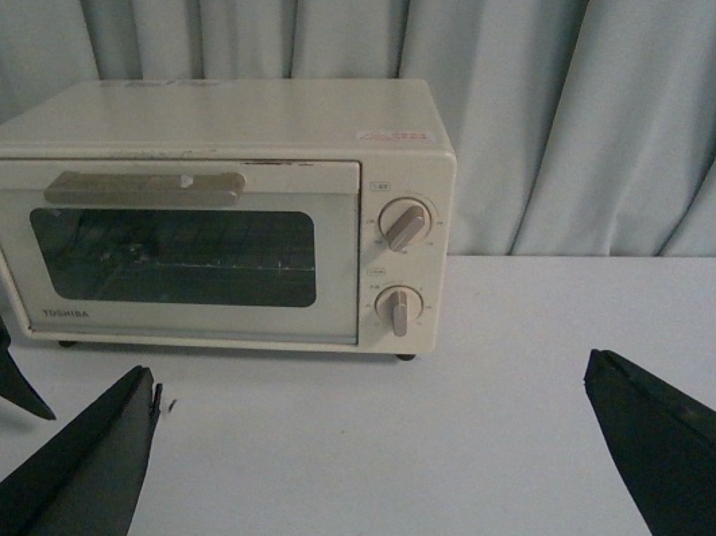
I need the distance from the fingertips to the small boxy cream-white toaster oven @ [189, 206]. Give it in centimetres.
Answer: ~28.0cm
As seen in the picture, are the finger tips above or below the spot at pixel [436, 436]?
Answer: above
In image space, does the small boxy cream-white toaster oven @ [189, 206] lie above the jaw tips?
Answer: yes
